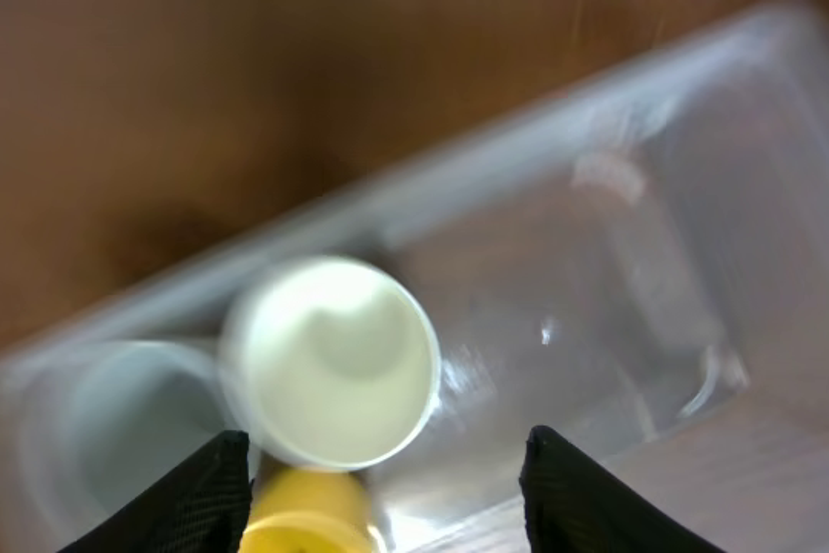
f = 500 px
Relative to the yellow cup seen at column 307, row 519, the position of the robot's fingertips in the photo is higher.
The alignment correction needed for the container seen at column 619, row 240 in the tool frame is 5.4 in to the right and 1.3 in down.
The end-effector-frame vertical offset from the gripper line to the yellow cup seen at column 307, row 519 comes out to 3.9 in down.
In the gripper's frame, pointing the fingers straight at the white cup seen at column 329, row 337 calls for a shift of 0.7 in to the left and 1.5 in down.
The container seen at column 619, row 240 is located 9.3 in from the end effector's fingertips.
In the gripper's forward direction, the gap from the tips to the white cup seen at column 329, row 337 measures 3.9 in.
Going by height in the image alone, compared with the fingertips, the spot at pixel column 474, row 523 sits lower.
